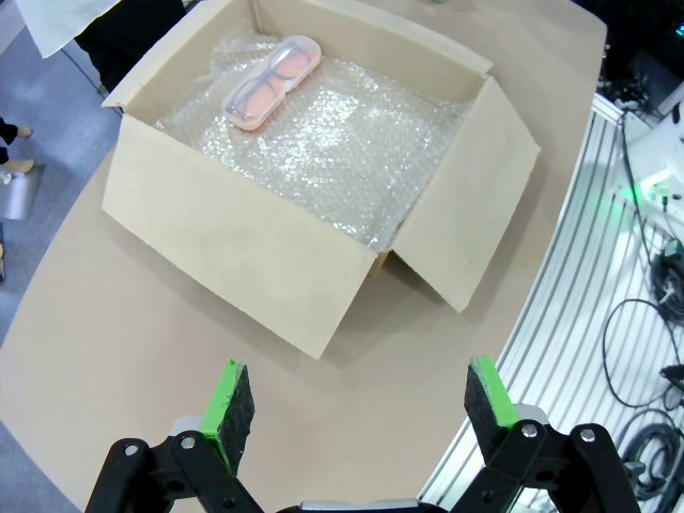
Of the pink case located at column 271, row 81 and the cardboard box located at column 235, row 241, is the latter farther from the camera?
no
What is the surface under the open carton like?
It is a plain, smooth tan tabletop.
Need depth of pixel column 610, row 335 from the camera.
approx. 56.5 cm
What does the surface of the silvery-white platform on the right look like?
It has long parallel grooves running along it.
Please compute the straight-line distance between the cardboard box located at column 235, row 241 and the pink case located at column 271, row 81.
approx. 23.8 cm
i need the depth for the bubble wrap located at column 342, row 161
approx. 46.1 cm
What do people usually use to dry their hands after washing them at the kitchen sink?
A towel
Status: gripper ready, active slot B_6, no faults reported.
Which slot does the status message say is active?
The active slot is B_6.
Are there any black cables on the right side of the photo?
Yes, there are black cables on the right side.
